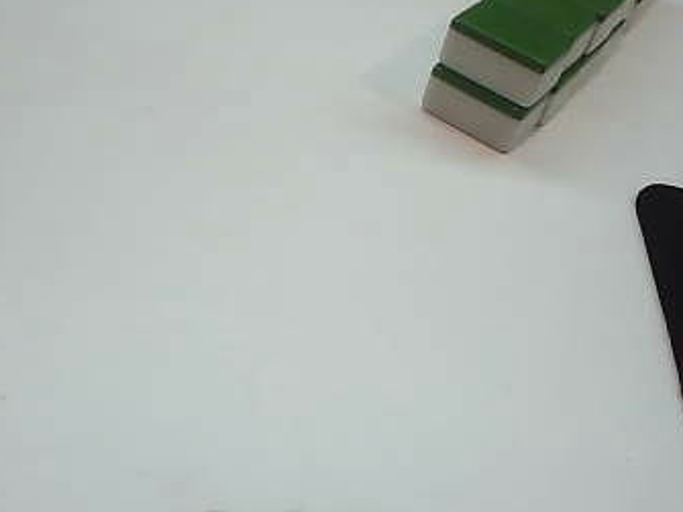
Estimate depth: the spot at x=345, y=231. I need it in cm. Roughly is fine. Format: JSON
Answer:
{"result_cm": 32}
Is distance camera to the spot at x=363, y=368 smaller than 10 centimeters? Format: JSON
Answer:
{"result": false}
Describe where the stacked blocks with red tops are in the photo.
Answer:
The stacked blocks have green tops, not red, and they are at the upper right.
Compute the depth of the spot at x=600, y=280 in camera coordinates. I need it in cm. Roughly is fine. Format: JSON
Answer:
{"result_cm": 34}
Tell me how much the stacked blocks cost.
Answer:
Can't tell from the photo.
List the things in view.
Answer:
Green-and-white stacked blocks, a black rounded object, a white surface
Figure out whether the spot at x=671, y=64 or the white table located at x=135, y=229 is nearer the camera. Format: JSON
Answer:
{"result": "white table located at x=135, y=229"}
